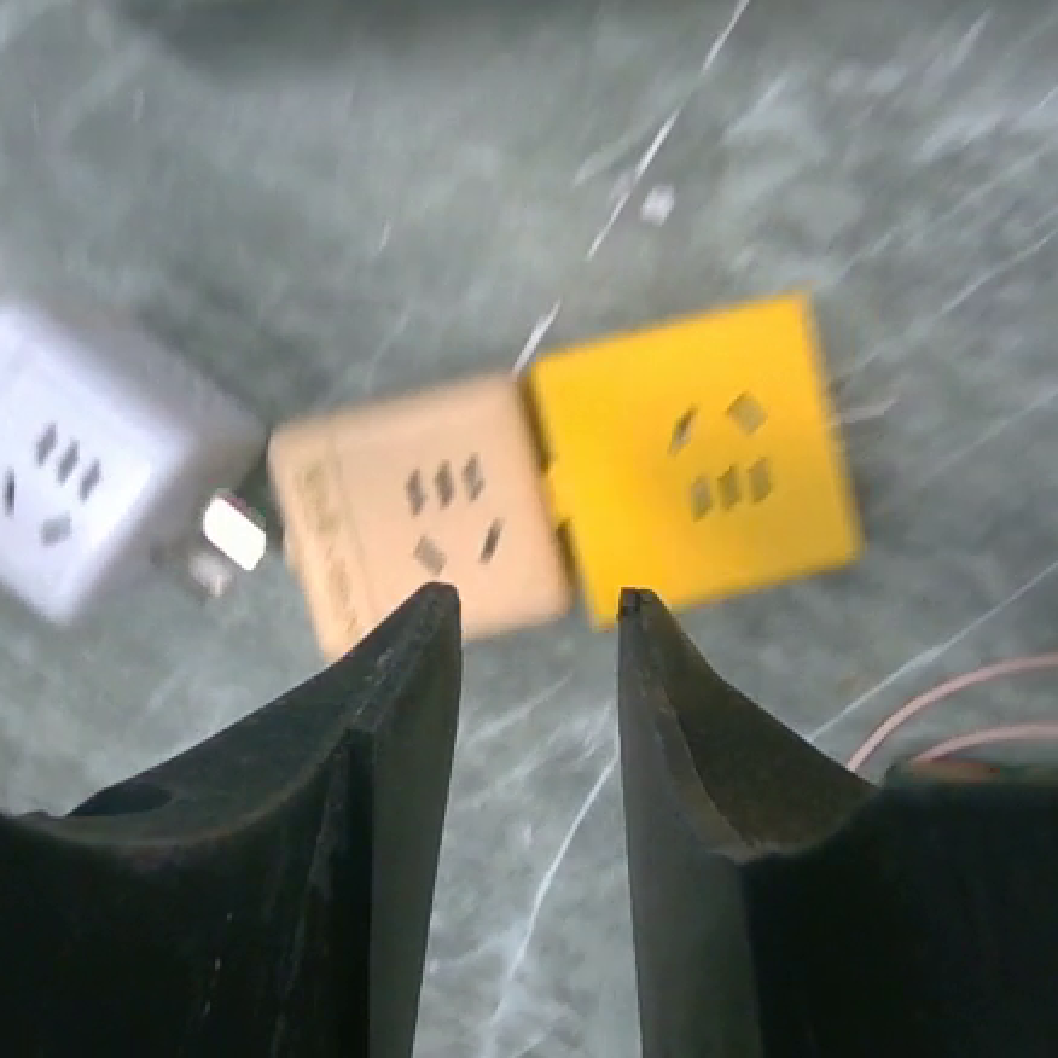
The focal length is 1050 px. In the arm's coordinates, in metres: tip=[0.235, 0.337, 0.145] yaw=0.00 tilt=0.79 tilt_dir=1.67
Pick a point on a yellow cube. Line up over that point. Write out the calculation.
Yellow cube: pixel (701, 491)
Where the gripper would land: (587, 527)
Offset right in the picture ≈ 0.025 m
Offset up in the picture ≈ 0.008 m
Picture right, in the arm's axes = (cos(yaw), sin(yaw)) = (cos(0.00), sin(0.00)) = (1.000, 0.000)
Picture up, in the arm's axes = (-sin(yaw), cos(yaw)) = (0.000, 1.000)
Move = offset right × picture right + offset up × picture up = 0.025 × (1.000, 0.000) + 0.008 × (0.000, 1.000) = (0.025, 0.008) m
Target = tip + move = (0.235, 0.337) + (0.025, 0.008) = (0.260, 0.345) m
Length of the move = √(0.025² + 0.008²) = 0.026 m
Lined up before the move (within 0.02 m)? 0.026 ≥ 0.02, so no
